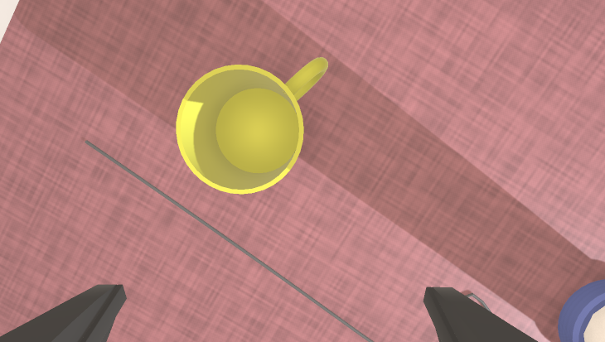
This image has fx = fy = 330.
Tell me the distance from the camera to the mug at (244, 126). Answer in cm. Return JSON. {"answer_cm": 29.6}
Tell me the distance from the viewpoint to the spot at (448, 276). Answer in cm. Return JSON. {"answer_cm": 31.8}
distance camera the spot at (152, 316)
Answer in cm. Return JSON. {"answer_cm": 32.3}
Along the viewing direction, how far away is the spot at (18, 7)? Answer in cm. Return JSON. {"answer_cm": 28.7}
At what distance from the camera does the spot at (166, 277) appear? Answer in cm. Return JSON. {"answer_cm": 31.8}
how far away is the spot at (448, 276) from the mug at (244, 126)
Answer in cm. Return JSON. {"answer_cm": 24.0}
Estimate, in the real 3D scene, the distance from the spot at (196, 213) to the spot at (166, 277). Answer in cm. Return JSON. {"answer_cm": 7.4}
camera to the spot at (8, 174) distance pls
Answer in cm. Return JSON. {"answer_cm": 30.5}
